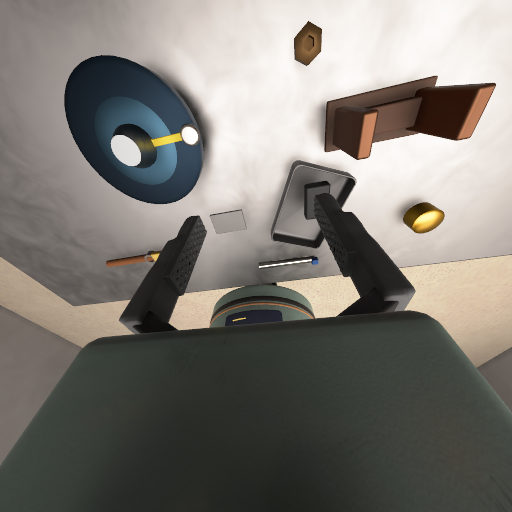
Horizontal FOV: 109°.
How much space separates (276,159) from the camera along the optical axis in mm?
281

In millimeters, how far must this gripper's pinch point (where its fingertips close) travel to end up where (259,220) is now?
223

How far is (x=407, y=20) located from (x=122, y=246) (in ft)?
1.78

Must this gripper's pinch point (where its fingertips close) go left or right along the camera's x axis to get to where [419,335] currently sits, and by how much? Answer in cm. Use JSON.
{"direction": "right", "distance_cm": 3.1}

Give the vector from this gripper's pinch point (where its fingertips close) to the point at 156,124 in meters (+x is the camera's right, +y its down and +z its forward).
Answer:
(-0.118, -0.126, 0.084)

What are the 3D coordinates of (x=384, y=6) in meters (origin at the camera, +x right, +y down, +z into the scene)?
(0.132, -0.256, 0.187)

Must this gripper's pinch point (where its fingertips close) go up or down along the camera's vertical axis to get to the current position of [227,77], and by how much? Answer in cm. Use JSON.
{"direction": "up", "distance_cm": 18.8}

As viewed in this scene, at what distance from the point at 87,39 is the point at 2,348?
3.35 metres

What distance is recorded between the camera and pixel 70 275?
459 millimetres

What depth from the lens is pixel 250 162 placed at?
28.4 centimetres

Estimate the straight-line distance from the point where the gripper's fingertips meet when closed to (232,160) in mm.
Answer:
195

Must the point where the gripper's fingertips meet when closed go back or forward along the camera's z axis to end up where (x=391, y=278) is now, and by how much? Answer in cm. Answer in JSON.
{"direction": "back", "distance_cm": 6.9}

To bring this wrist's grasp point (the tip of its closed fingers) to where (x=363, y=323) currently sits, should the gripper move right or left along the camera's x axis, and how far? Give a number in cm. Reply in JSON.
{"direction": "right", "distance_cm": 2.2}

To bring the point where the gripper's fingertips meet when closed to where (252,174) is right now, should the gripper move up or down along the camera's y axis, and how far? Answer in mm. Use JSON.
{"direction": "up", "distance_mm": 103}

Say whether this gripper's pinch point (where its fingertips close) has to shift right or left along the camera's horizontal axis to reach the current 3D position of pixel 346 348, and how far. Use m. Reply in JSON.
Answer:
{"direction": "right", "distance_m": 0.017}

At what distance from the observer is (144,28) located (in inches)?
7.78

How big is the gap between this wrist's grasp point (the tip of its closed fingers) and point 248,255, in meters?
0.28

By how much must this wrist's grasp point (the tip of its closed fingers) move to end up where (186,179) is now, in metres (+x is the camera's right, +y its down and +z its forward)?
(-0.099, -0.079, 0.126)

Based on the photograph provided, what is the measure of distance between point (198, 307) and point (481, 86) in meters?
2.13

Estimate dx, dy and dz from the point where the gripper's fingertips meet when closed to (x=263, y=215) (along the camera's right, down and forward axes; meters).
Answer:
(0.014, -0.047, 0.212)
